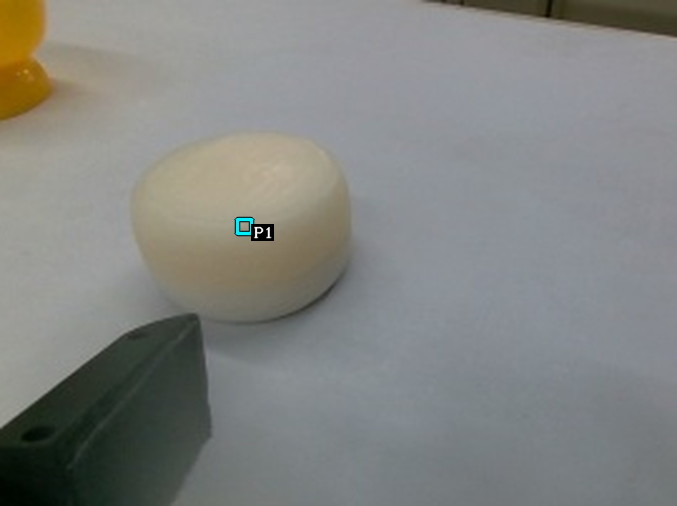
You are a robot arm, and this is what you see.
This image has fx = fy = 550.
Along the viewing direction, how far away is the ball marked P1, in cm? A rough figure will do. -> 15cm.
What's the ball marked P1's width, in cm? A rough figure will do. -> 6cm.
